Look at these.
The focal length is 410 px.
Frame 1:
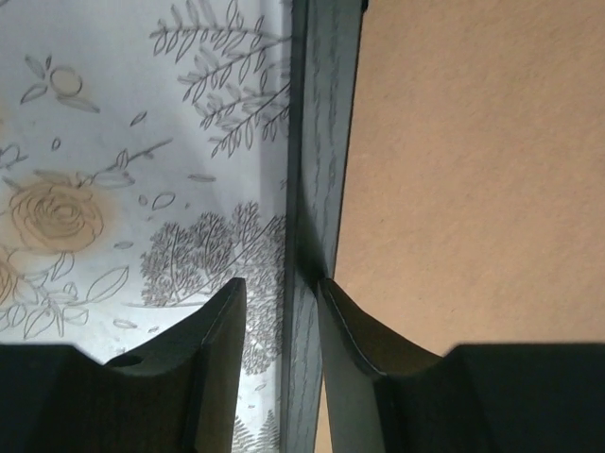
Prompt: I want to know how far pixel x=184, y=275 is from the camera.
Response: Maybe 15.1 centimetres.

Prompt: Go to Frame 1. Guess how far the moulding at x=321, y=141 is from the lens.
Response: The camera is 13.3 centimetres from the moulding at x=321, y=141.

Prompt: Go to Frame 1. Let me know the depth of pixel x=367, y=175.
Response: Somewhere near 14.5 centimetres.

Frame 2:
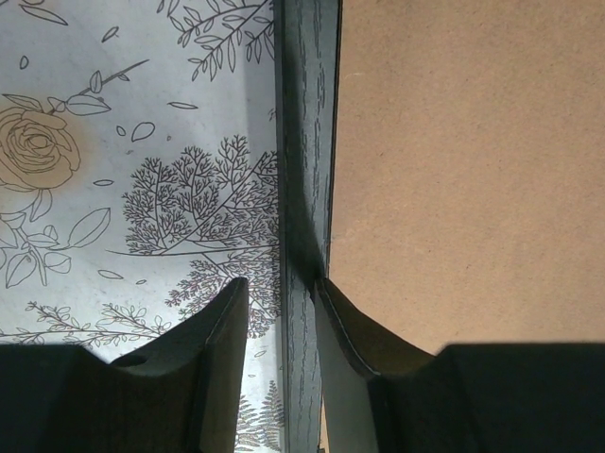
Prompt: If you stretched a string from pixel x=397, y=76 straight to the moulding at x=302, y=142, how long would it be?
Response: About 3.6 centimetres apart.

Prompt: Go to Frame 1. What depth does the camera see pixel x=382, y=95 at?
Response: I'd estimate 13.2 centimetres.

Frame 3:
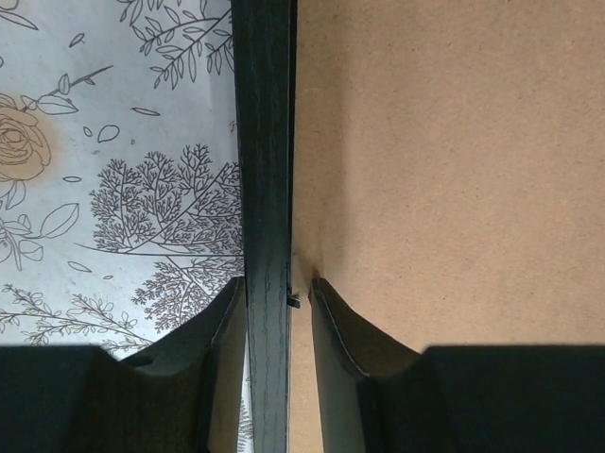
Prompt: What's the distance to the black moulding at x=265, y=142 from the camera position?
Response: It's roughly 13.1 centimetres from the lens.

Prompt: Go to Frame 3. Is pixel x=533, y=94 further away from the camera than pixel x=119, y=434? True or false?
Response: true

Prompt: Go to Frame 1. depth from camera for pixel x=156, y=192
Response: Looks like 13.2 centimetres.

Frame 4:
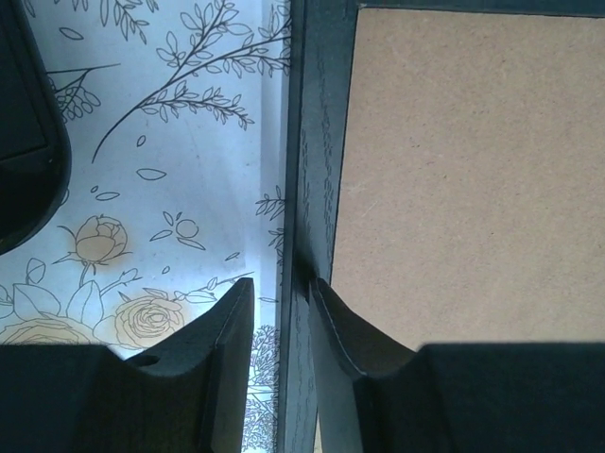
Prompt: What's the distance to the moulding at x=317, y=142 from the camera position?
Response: Estimated at 14.0 centimetres.

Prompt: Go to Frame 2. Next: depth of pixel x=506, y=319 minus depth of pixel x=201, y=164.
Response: Roughly 7.0 centimetres.

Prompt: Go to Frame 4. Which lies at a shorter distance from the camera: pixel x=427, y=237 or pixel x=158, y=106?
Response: Pixel x=158, y=106, it seems.

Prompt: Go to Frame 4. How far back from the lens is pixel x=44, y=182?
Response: 10.7 centimetres or so.

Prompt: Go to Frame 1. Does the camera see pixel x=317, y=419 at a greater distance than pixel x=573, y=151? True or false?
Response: true

